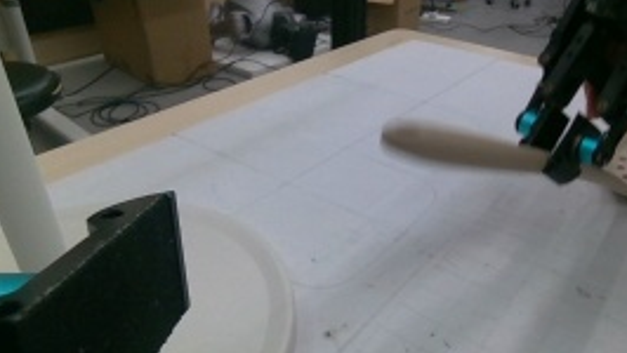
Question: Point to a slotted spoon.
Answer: (538, 154)

